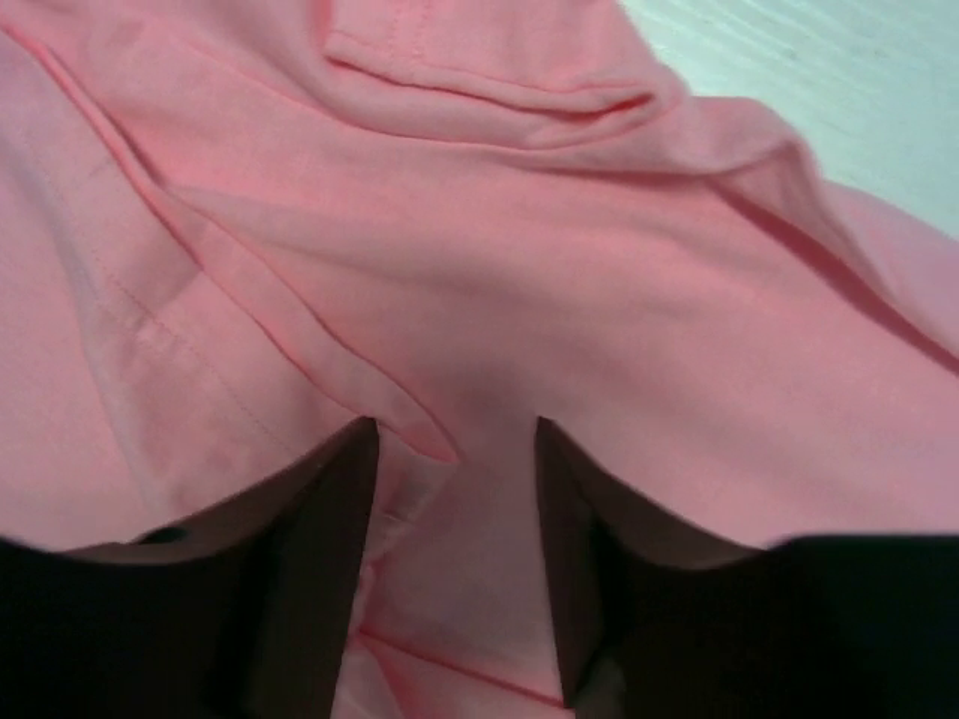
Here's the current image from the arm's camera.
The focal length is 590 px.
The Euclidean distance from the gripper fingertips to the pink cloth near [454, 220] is 5.4 cm.
